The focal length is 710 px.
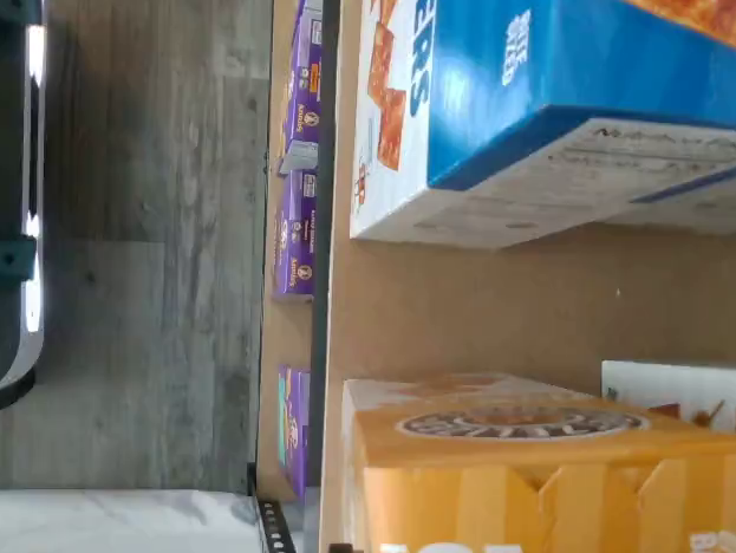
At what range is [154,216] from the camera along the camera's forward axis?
1.04 meters

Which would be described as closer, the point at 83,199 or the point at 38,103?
the point at 38,103

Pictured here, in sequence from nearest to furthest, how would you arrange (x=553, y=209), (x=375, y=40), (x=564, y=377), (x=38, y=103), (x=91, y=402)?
(x=553, y=209) → (x=375, y=40) → (x=564, y=377) → (x=38, y=103) → (x=91, y=402)

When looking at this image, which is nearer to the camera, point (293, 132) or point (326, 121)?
point (326, 121)

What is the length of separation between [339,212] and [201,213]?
75.4 cm

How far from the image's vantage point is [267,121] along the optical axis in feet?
3.54

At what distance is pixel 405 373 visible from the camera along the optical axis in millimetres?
336

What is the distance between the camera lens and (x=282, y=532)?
2.707 feet

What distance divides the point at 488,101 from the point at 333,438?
206 mm

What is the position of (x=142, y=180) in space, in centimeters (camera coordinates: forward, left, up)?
(103.8, 32.5, 13.8)

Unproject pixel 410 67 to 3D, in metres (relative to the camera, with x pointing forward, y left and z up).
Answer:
(0.231, -0.014, 0.067)

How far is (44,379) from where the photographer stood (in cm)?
99.2

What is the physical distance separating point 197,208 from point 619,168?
937mm

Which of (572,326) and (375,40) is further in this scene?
(572,326)

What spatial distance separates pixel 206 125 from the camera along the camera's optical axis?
106.3 cm

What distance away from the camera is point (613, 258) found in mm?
360

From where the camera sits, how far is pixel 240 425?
1.04 m

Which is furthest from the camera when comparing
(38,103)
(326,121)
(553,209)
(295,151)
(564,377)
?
(295,151)

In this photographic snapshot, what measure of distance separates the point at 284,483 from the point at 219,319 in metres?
0.25

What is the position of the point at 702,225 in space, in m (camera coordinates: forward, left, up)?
(0.342, -0.160, 0.025)

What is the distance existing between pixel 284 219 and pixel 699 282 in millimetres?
539

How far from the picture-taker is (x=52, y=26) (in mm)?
1032

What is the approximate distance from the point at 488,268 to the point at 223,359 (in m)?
0.76
